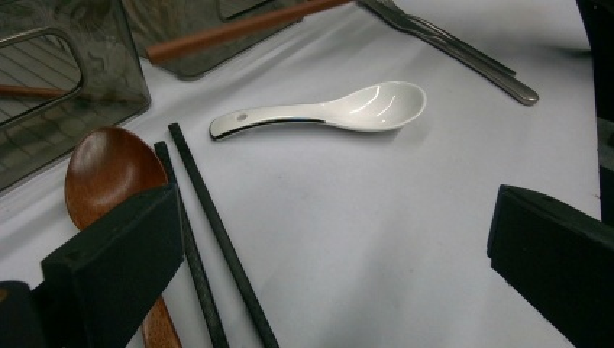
For this image, determine the depth of the point at 495,65. Use cm. Just the number.
27.5
Tell me how far into the scene the point at 77,38 sits, measured from the camera. Use cm. Just the number.
14.2
If I'm looking through this camera, how far away is the point at 283,36 (cm)? Just the number.
27.5
Which is farther away in this picture, the point at 177,255 or the point at 410,166?
point at 410,166
